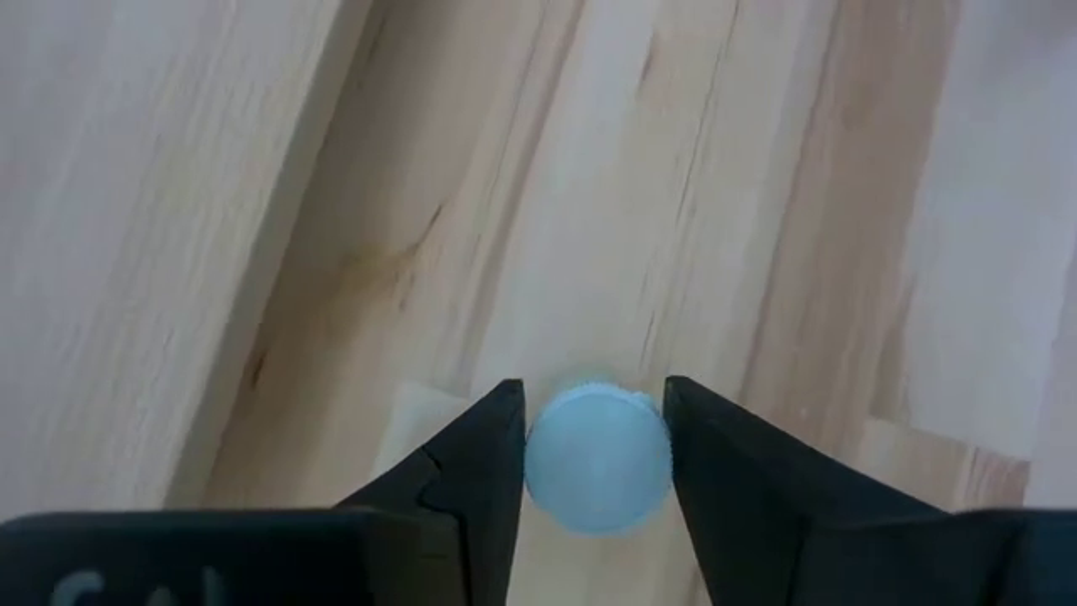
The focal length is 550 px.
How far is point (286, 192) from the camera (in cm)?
12.5
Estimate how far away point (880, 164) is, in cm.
15.5
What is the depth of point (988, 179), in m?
0.152
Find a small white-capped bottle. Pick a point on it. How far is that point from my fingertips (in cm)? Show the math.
Where the fingertips would meet: pixel (594, 404), depth ≈ 11.0 cm
Small white-capped bottle: pixel (593, 463), depth ≈ 9.2 cm
Ahead = object depth - fingertip depth = 9.2 - 11.0 = -1.8 cm
Right of the fingertips ≈ -0.2 cm
Down from the fingertips ≈ 0.7 cm
Total distance = sqrt(ahead^2 + right^2 + down^2) = sqrt((-1.8)^2 + (-0.2)^2 + 0.7^2) = 1.9 cm
